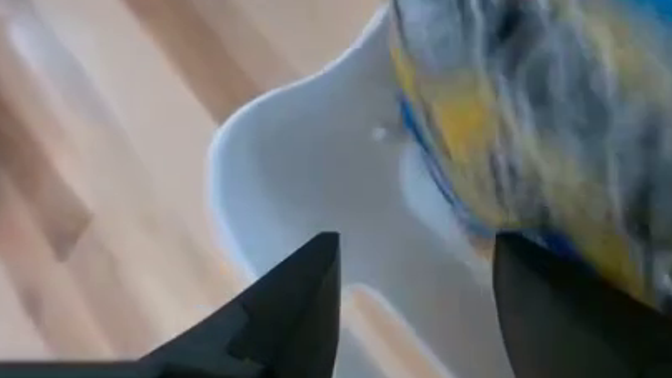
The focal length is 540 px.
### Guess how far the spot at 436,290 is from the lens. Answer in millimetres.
186 mm.

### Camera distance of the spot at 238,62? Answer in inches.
9.0 in.

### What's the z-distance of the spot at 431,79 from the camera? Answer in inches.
3.6 in.

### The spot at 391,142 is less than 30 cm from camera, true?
Yes.

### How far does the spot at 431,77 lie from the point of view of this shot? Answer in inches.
3.6 in.

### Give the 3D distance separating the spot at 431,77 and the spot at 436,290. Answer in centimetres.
11.0 cm.

